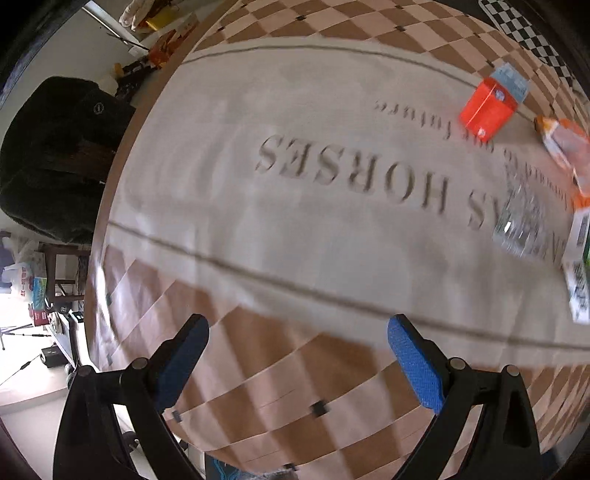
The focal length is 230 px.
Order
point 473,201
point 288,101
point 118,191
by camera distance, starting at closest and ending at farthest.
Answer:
point 473,201 → point 288,101 → point 118,191

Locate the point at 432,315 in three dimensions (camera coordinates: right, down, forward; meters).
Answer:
(0.079, 0.037, 0.109)

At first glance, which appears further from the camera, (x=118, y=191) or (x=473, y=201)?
(x=118, y=191)

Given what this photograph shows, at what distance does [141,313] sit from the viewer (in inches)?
5.69

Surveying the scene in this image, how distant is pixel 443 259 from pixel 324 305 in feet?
0.244

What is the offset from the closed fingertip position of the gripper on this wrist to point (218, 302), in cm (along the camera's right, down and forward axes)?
(-4.8, -0.2, 0.2)

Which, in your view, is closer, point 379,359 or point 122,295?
point 379,359

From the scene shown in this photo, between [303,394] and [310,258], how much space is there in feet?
0.276

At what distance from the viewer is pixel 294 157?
0.429 feet

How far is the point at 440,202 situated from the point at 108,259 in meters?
0.268

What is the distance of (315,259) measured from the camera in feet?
0.406

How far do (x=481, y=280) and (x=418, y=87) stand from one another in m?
0.145

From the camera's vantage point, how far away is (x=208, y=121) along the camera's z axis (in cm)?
14.7

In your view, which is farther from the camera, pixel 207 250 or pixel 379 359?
pixel 207 250

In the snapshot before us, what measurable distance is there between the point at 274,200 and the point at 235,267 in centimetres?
4.7

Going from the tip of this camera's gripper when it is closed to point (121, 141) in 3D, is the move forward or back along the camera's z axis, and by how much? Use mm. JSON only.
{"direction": "forward", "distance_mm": 41}

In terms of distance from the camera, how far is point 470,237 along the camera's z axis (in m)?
0.107

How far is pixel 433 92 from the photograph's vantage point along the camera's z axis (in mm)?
116

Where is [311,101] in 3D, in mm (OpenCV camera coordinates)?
(11, -104, 132)

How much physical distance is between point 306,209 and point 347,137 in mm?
54

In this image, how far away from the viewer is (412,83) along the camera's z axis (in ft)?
0.392

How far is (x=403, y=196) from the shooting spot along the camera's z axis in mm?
117

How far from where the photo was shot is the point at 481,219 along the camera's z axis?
0.348 feet

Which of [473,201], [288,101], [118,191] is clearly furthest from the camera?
[118,191]

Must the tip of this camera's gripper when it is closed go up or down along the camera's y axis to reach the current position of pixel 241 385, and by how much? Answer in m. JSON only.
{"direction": "down", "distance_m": 0.053}

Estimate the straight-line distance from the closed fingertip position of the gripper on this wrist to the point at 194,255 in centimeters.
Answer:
7.4

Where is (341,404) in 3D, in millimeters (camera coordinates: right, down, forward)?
(28, 94, 114)
